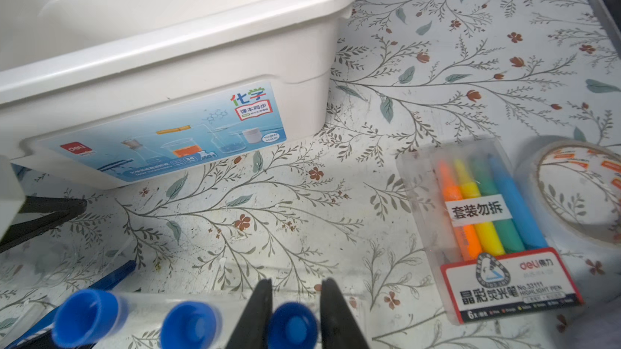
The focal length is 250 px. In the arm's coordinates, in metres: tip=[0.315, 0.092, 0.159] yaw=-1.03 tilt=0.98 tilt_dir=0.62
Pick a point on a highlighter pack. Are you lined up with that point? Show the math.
Highlighter pack: pixel (489, 227)
Going straight down, the gripper lands at: (294, 293)
Offset right in the picture: about 0.153 m
Offset up in the picture: about 0.047 m
Picture right, in the arm's axes = (cos(yaw), sin(yaw)) = (cos(-1.03), sin(-1.03)) = (0.515, -0.857)
Picture up, in the arm's axes = (-sin(yaw), cos(yaw)) = (0.857, 0.515)
Move = offset right * picture right + offset up * picture up = 0.153 * (0.515, -0.857) + 0.047 * (0.857, 0.515) = (0.119, -0.107) m
New position = tip + move = (0.315, 0.092) + (0.119, -0.107) = (0.434, -0.015) m
Length of the move = sqrt(0.119^2 + (-0.107)^2) = 0.160 m
Lined up (within 0.02 m)? 0.160 >= 0.02, so no
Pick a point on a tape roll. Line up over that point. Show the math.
Tape roll: pixel (589, 196)
Going straight down, the gripper lands at: (294, 293)
Offset right in the picture: about 0.257 m
Offset up in the picture: about 0.074 m
Picture right, in the arm's axes = (cos(yaw), sin(yaw)) = (cos(-1.03), sin(-1.03)) = (0.515, -0.857)
Picture up, in the arm's axes = (-sin(yaw), cos(yaw)) = (0.857, 0.515)
Move = offset right * picture right + offset up * picture up = 0.257 * (0.515, -0.857) + 0.074 * (0.857, 0.515) = (0.196, -0.182) m
New position = tip + move = (0.315, 0.092) + (0.196, -0.182) = (0.511, -0.090) m
Length of the move = sqrt(0.196^2 + (-0.182)^2) = 0.267 m
Lined up before moving (within 0.02 m)? 0.267 >= 0.02, so no
